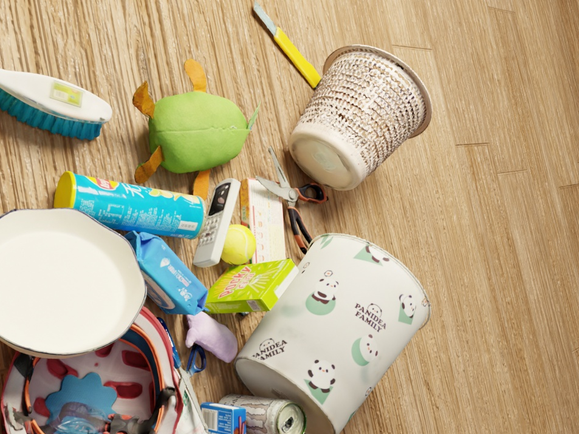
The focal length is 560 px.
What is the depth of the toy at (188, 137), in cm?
87.6
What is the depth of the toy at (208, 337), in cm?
85.3
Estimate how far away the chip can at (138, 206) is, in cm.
80.3
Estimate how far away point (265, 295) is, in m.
0.92
